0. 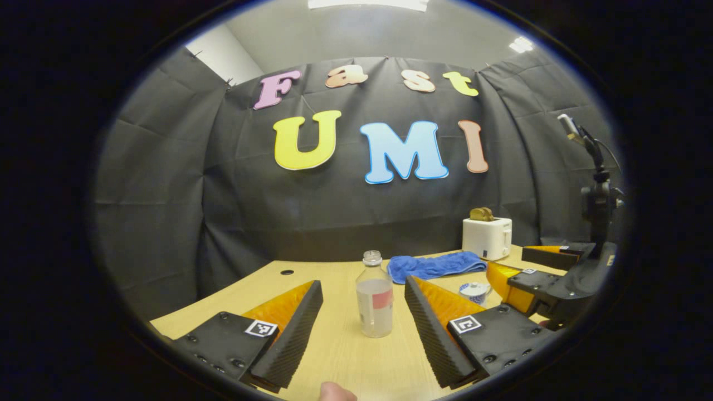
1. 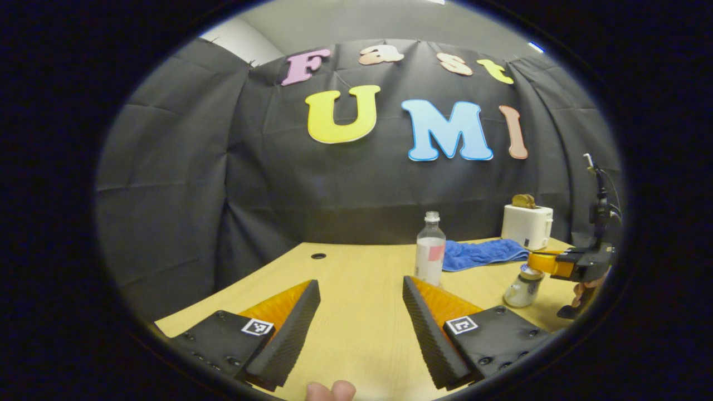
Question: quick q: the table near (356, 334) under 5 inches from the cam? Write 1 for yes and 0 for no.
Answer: 0

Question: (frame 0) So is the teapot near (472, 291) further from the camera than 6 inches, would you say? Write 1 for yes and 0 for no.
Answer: 1

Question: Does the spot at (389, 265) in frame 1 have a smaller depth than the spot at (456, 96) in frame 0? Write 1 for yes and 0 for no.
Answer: 1

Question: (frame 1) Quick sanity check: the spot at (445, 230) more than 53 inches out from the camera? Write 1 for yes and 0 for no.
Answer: 0

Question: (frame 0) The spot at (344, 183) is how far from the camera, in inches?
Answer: about 30.1 inches

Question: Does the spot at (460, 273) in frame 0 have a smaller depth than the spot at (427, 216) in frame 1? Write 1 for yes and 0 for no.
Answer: 0

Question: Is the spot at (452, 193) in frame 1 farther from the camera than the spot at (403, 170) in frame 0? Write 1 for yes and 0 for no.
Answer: 0

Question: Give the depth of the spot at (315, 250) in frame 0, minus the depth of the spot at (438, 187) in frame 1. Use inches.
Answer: 5.7 inches

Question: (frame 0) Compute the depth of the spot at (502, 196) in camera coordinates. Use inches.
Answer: about 28.5 inches

